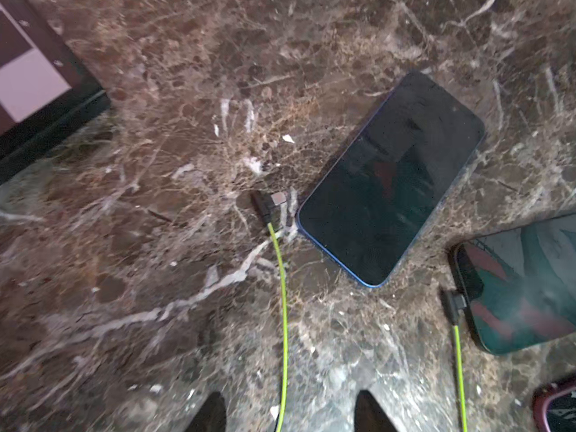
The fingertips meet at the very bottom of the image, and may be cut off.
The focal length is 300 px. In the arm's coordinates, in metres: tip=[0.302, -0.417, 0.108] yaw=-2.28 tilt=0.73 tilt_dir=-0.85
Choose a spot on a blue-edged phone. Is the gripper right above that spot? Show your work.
Blue-edged phone: pixel (362, 215)
Where the gripper would land: (270, 365)
Error right in the picture ≈ 0.060 m
Error up in the picture ≈ 0.087 m
Picture right, in the arm's axes = (cos(yaw), sin(yaw)) = (cos(-2.28), sin(-2.28)) = (-0.651, -0.759)
Picture up, in the arm's axes = (-sin(yaw), cos(yaw)) = (0.759, -0.651)
Move = error right * picture right + error up * picture up = 0.060 * (-0.651, -0.759) + 0.087 * (0.759, -0.651) = (0.027, -0.102) m
New position = tip + move = (0.302, -0.417) + (0.027, -0.102) = (0.329, -0.519) m
Length of the move = sqrt(0.027^2 + (-0.102)^2) = 0.106 m
Lined up (within 0.02 m)? 0.106 >= 0.02, so no
